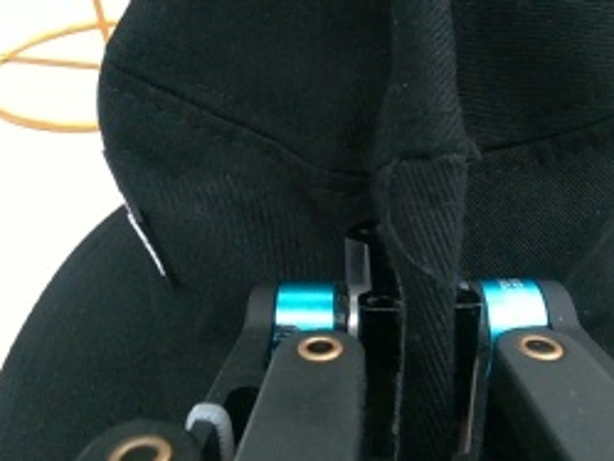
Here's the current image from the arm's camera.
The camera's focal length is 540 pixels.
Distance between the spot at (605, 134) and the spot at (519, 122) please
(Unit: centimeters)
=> The distance is about 1.9 centimeters.
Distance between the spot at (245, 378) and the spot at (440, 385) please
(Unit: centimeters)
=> The distance is about 2.9 centimeters.
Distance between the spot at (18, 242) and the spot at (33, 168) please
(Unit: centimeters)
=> The distance is about 5.9 centimeters.
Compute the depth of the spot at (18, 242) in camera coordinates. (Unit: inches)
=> About 9.5 inches from the camera.
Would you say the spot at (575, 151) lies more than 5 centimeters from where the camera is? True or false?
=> true
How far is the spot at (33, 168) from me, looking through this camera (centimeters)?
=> Approximately 28.5 centimeters.
